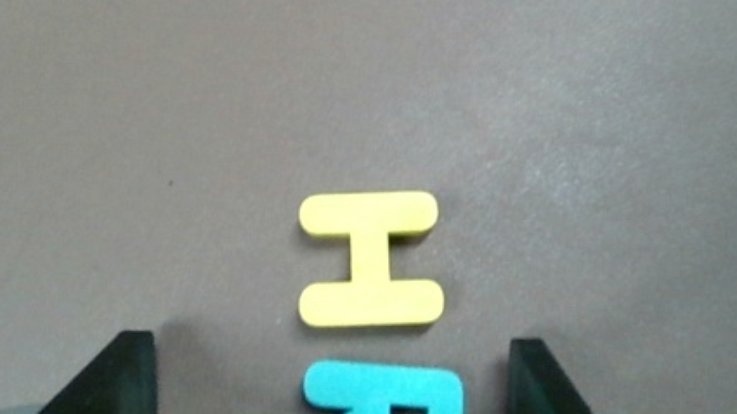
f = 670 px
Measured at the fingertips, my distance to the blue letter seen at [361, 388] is 0.026 m.
